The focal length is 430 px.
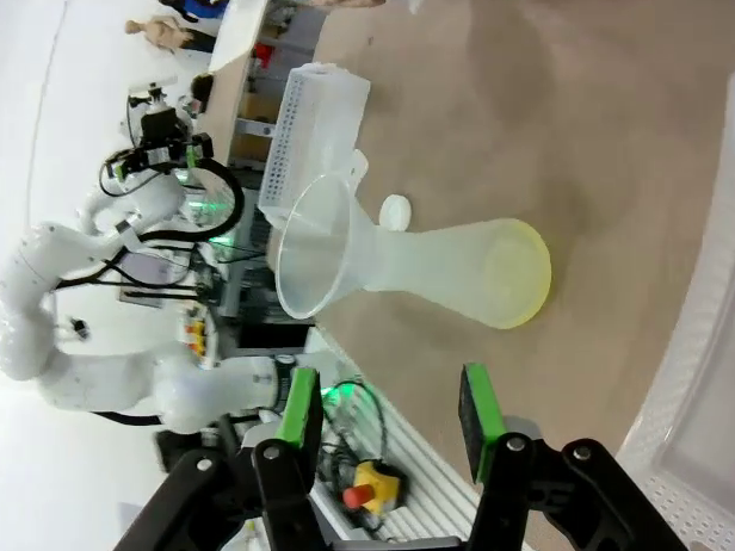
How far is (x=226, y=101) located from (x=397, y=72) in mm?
1325

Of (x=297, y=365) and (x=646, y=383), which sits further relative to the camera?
(x=297, y=365)

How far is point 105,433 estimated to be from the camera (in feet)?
8.752

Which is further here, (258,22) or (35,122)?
(35,122)

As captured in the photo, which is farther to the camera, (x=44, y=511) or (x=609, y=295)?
(x=44, y=511)

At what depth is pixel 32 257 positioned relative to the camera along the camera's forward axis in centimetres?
55.0

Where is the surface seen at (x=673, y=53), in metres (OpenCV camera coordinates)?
(0.253, -0.186, 0.258)

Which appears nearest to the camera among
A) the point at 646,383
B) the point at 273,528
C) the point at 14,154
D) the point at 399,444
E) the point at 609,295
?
the point at 273,528

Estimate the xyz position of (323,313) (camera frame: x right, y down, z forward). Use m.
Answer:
(-0.074, 0.064, 0.728)

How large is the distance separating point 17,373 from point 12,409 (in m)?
2.853

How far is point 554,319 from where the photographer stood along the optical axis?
0.360m

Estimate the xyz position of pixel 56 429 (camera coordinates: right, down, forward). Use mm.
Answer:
(-2296, 1128, 2444)

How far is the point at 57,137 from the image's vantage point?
317.3 cm

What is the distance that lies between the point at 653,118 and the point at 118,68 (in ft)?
14.498

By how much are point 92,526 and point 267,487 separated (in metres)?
2.944

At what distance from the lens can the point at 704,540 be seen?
180mm

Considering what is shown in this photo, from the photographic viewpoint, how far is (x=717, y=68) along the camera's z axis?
22.6 centimetres

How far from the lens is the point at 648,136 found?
0.939 feet

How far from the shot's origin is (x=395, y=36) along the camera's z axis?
1.981 ft

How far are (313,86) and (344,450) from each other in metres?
0.742

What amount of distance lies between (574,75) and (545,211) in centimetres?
13.7

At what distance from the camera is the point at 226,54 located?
1856 mm

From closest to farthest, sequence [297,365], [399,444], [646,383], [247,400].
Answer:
[646,383]
[399,444]
[247,400]
[297,365]
